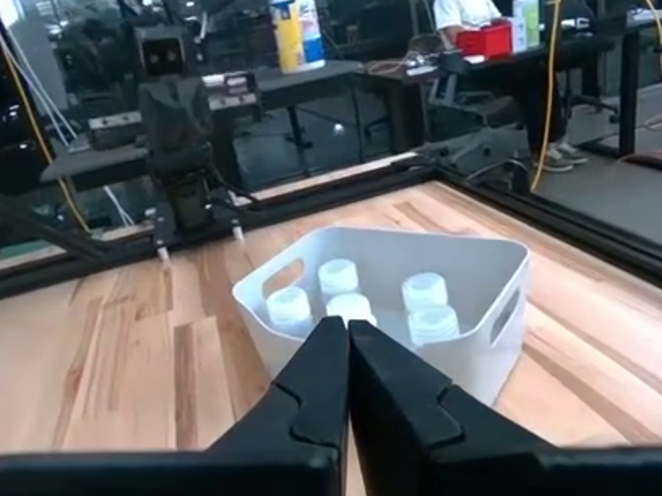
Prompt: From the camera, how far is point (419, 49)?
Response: 267.3 centimetres.

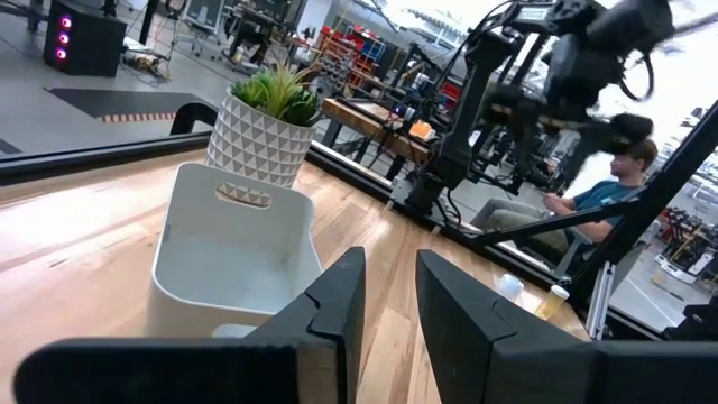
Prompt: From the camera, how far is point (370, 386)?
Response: 31.7 centimetres.

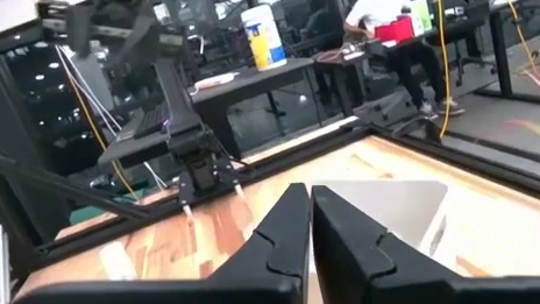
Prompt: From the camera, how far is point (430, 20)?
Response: 260.6 centimetres.

